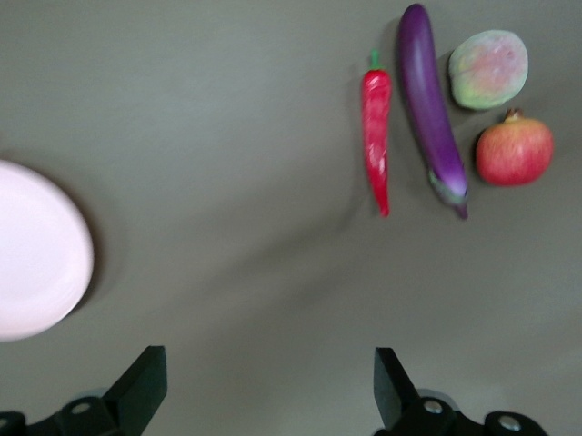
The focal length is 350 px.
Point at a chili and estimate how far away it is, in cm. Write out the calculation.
Pixel: (376, 141)
Edge pixels: (376, 52), (376, 203)
Size in pixels = 203 - 52 = 151 px
Physical size ≈ 16.8 cm
Depth = focal length * physical size / size in pixels = 350 * 16.8 / 151 = 38.9 cm
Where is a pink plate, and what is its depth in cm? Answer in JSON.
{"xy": [36, 250], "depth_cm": 39.5}
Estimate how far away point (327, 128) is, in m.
0.41
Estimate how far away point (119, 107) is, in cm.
37.9
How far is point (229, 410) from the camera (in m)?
0.48
